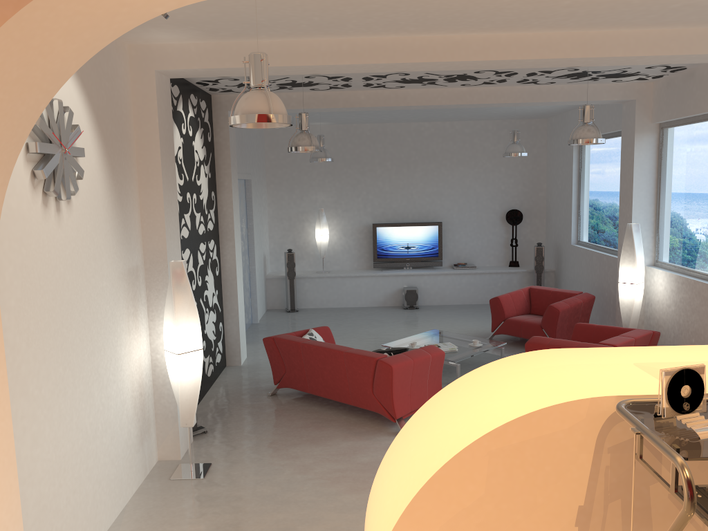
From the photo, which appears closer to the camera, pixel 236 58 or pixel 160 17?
pixel 160 17

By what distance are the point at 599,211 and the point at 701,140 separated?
2999 millimetres

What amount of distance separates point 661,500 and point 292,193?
10.7 metres

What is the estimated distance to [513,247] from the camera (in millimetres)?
12002

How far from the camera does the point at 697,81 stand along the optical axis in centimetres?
661

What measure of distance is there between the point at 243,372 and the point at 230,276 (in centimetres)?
124

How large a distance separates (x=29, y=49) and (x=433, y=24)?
3333 millimetres

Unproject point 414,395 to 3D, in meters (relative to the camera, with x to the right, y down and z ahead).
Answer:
(0.59, 1.27, 5.98)

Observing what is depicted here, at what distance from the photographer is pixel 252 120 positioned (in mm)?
3422

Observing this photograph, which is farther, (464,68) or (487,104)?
(487,104)

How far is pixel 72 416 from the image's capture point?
150 inches

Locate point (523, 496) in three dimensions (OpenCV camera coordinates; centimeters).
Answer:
(49, 67, 178)

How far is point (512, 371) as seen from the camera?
2.08m

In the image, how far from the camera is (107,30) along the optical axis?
6.56 ft

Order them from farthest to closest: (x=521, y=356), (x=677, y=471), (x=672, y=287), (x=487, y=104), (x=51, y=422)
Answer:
(x=487, y=104) > (x=672, y=287) > (x=51, y=422) > (x=521, y=356) > (x=677, y=471)

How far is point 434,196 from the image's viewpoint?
12.1m

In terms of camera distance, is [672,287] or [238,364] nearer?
[672,287]

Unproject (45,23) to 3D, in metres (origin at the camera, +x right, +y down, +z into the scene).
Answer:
(-0.87, -0.69, 1.74)

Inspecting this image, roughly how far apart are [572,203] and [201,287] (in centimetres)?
674

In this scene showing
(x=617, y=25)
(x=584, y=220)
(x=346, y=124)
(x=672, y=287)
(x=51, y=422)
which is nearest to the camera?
(x=51, y=422)

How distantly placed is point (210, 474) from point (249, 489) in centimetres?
46

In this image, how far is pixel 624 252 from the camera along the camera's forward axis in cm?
752

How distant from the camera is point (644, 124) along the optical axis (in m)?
7.69
